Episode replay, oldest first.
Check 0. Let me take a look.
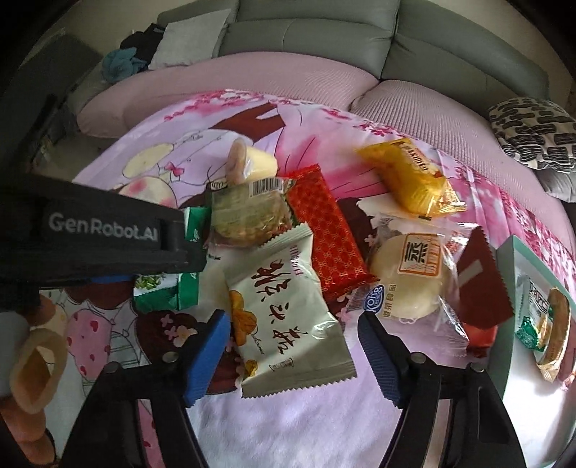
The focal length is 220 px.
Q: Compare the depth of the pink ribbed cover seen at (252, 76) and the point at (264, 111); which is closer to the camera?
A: Looks like the point at (264, 111).
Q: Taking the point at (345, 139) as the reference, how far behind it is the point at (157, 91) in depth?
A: Around 0.224 m deeper.
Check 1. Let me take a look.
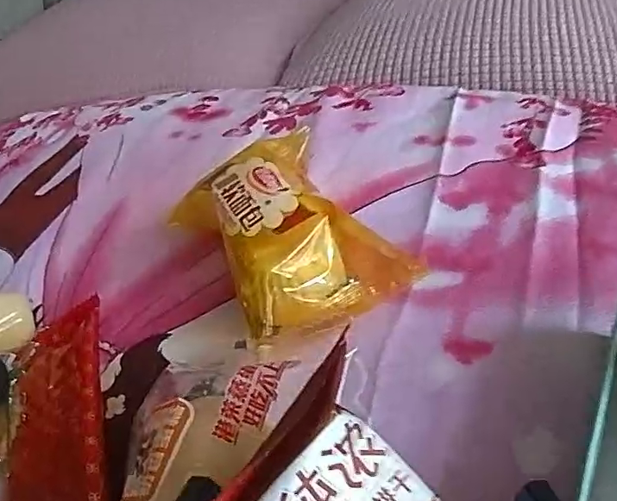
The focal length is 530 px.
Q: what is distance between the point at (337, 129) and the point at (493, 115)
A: Around 0.085 m.
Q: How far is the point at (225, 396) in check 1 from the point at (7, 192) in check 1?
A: Roughly 0.290 m.
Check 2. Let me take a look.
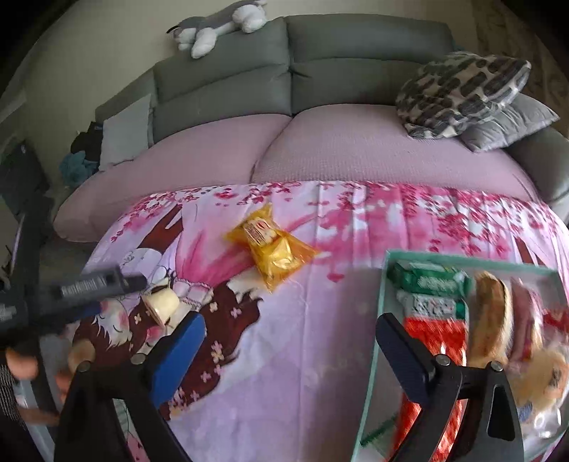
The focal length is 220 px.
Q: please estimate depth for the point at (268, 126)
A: 0.677 m, roughly.
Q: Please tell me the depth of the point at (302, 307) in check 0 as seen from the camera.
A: 0.108 m, roughly.
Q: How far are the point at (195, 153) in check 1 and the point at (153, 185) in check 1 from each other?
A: Around 0.032 m.
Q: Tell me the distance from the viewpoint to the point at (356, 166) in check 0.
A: It's roughly 0.210 m from the lens.
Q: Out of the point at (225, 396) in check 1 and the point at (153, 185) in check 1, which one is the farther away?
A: The farther one is the point at (153, 185) in check 1.
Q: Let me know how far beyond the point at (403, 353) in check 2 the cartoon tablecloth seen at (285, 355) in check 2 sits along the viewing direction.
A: I'd say 0.104 m.
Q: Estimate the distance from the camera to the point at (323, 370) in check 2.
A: Depth: 0.167 m.
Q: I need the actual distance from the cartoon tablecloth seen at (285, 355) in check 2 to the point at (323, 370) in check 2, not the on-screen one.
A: Approximately 0.037 m.
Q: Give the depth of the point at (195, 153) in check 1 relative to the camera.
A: The point at (195, 153) in check 1 sits about 0.303 m away.
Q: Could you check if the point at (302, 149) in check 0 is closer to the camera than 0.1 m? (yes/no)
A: No
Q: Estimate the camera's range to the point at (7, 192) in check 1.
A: About 0.335 m.
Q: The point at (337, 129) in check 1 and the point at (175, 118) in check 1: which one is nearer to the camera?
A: The point at (337, 129) in check 1 sits closer.
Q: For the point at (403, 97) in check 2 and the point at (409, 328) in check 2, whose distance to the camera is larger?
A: The more distant is the point at (403, 97) in check 2.
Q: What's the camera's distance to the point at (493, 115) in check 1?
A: It's roughly 0.274 m from the lens.
